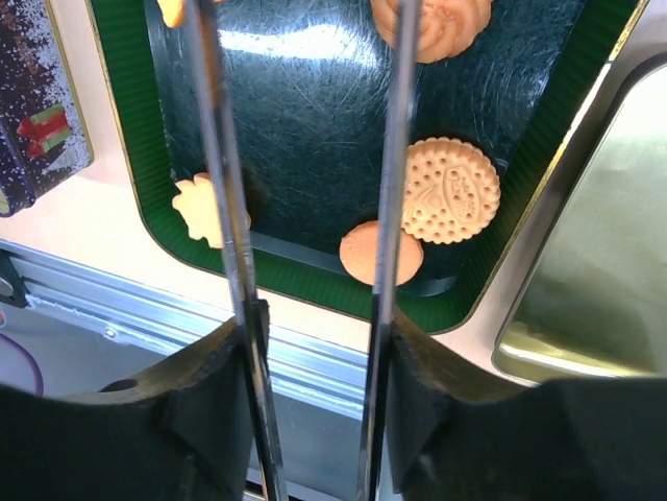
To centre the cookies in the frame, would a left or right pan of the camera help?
Right.
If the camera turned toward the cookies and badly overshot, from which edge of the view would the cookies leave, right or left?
Left.
